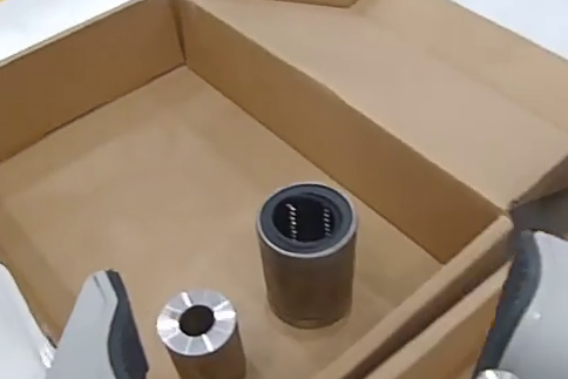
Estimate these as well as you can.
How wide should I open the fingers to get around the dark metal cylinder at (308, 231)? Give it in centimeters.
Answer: 4.8 centimetres
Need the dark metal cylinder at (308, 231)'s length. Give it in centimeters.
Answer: 8.1 centimetres
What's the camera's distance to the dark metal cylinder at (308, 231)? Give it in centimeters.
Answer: 31.7 centimetres
